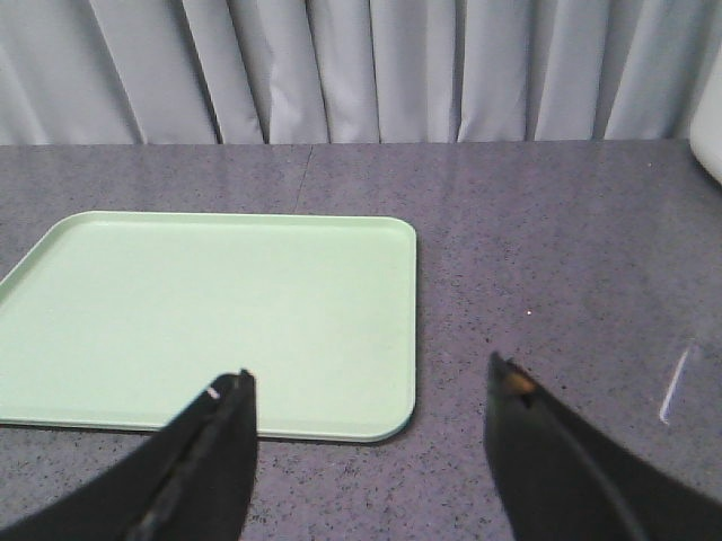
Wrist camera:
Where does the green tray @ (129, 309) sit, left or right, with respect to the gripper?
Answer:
left
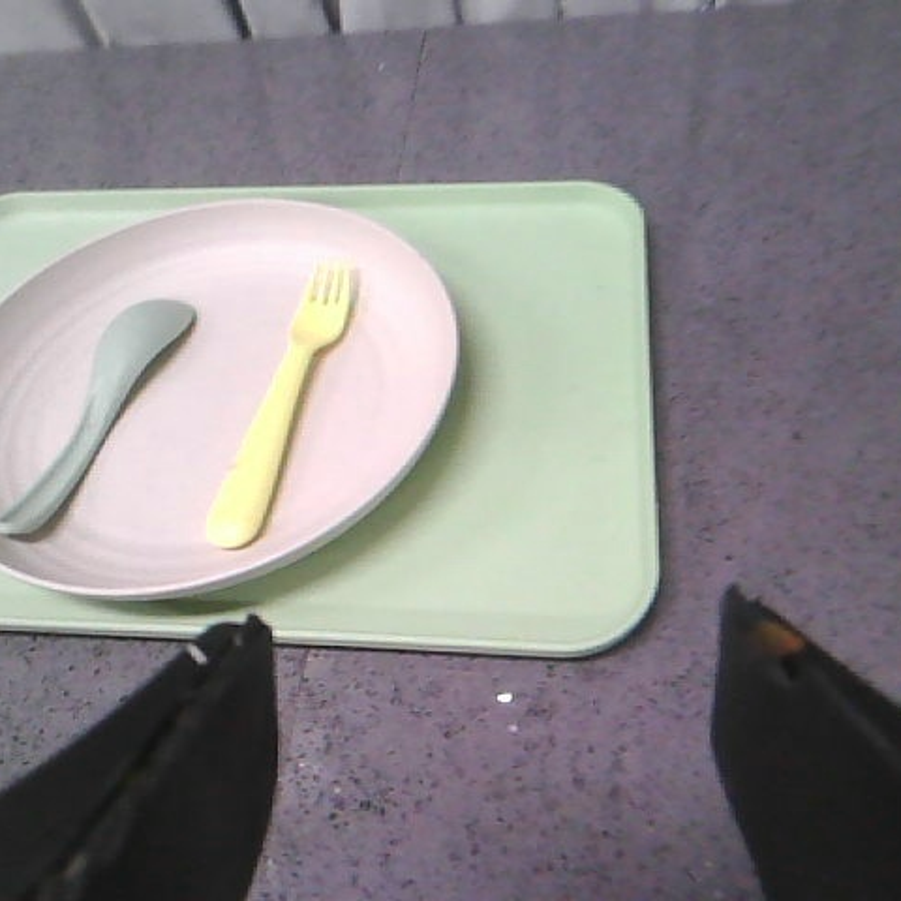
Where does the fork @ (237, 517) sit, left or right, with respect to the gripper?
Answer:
left
